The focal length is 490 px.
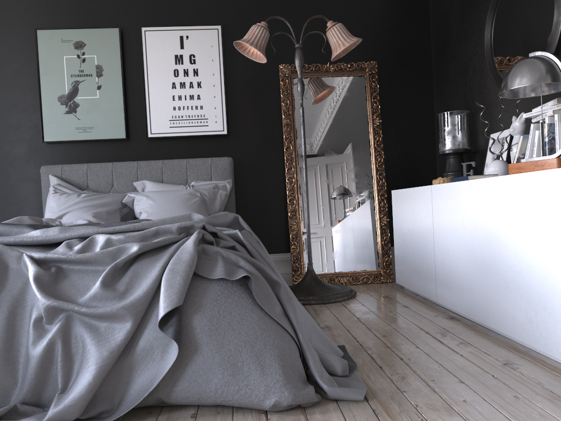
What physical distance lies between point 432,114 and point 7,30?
4.22 m

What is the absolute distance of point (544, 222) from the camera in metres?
2.19

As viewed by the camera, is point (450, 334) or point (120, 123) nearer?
point (450, 334)

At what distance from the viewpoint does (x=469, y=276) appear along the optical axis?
2.96 meters

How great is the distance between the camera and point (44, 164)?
466cm

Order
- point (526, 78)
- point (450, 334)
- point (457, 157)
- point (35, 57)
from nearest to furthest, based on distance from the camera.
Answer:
point (526, 78), point (450, 334), point (457, 157), point (35, 57)

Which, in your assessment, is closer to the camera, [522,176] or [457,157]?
[522,176]

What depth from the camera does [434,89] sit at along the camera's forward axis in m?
4.93

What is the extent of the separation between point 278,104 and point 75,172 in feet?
6.68

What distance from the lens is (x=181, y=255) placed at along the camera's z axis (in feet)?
6.83

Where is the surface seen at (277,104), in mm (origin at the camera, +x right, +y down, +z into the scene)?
(-30, -1150, 4826)

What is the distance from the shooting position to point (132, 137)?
472cm

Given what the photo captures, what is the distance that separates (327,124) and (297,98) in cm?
39

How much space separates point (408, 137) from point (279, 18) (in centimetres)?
177

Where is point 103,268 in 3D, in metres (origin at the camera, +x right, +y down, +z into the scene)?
(-0.77, 0.21, 2.10)

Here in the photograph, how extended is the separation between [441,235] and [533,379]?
1.42 meters

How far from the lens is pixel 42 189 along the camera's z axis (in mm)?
4525

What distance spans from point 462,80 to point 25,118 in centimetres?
407

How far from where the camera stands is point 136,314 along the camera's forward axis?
1912 millimetres

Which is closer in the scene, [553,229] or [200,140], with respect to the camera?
[553,229]

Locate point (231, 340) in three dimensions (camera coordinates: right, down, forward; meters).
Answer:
(-0.19, 0.47, 1.92)

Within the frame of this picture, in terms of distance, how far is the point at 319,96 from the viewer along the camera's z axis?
4.81 meters

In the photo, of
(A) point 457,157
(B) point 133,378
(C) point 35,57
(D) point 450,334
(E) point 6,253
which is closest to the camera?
(B) point 133,378
